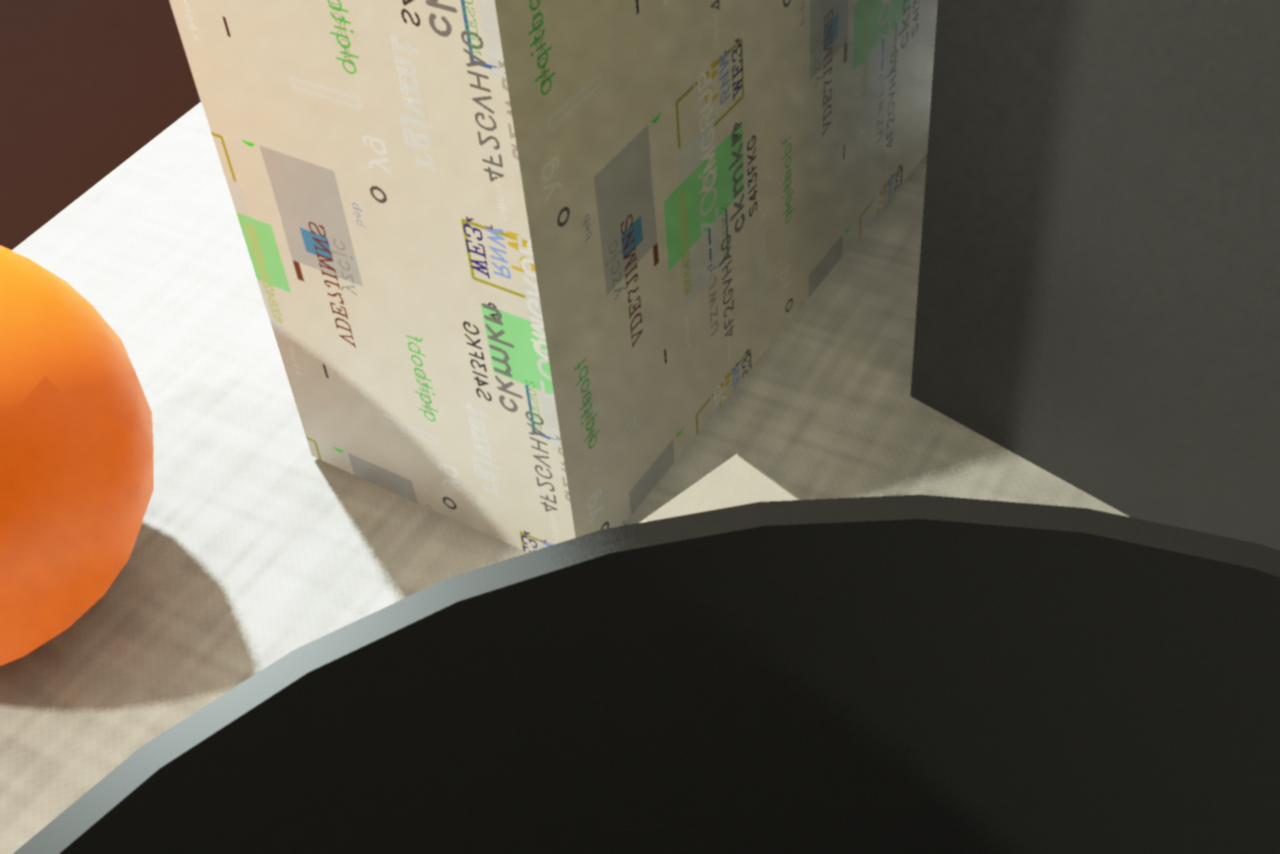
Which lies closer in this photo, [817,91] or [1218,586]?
[1218,586]

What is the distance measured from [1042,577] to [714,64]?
0.123 m

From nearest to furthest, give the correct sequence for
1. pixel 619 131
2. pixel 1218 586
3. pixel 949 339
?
pixel 1218 586
pixel 619 131
pixel 949 339

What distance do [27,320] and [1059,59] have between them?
155 millimetres

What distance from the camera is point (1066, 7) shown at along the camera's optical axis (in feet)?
0.711

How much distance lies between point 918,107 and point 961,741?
0.635 feet

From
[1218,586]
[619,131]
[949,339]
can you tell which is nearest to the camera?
[1218,586]

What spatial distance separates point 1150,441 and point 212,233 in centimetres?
20.2

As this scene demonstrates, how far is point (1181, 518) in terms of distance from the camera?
25.6 centimetres

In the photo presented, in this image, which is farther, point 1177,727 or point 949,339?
point 949,339

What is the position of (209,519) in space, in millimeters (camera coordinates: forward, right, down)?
(280, -77, 17)

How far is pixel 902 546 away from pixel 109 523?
14.1 centimetres

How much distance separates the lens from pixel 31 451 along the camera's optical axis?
22.4 centimetres

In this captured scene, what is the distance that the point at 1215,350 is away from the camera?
0.232 metres

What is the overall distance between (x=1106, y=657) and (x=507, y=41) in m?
0.102

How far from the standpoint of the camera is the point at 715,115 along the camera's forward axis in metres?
0.248

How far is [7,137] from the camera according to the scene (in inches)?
55.42

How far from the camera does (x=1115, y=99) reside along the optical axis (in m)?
0.219

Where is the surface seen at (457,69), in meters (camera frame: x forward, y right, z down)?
(0.199, -0.023, -0.045)

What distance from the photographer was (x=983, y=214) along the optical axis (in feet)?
0.821

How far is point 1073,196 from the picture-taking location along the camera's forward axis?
0.235 m

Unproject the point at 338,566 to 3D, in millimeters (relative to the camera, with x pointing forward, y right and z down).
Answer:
(270, -52, 24)

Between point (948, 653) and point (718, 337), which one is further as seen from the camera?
point (718, 337)
